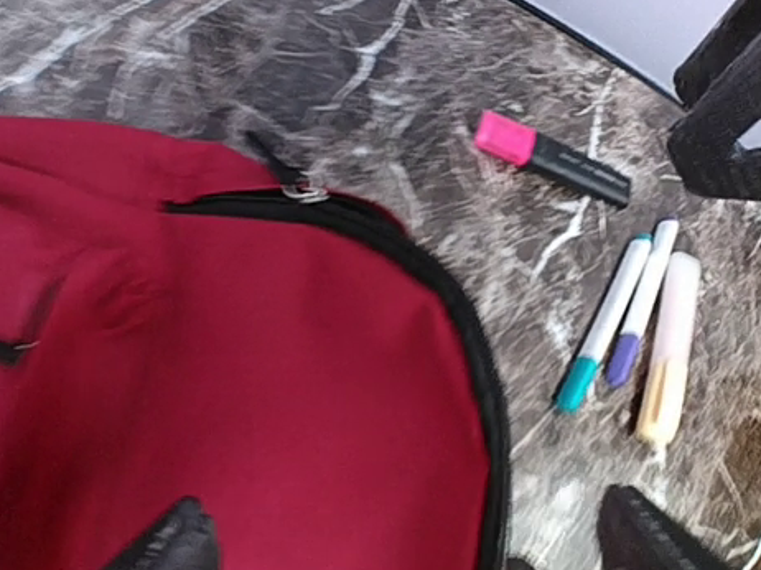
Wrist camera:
Dragging the backpack at 190,387 to the left in the image: away from the centre or toward the centre?
Answer: Away from the centre.
Taking the pink highlighter at 508,140 as zero, is the gripper's sideways error toward the camera's right or left?
Answer: Left.
In photo terms, if a rope tied to the pink highlighter at 508,140 is pulled rightwards, does the pink highlighter at 508,140 move toward the centre or away from the centre?
Answer: Away from the centre.
